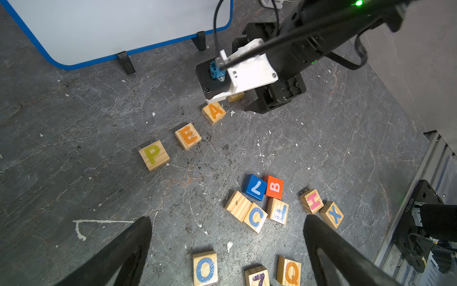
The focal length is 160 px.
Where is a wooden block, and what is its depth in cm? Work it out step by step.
Position in the image: (154, 155)
Edge pixels: (148, 145), (160, 165)
Size in the image = sqrt((160 - 148)^2 + (165 - 145)^2) = 23 px
Physical size ≈ 3.1 cm
Depth = focal length * physical size / size in the image = 160 * 3.1 / 23 = 21.6 cm
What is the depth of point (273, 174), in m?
0.282
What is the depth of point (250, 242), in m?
0.237
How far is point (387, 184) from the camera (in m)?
0.361
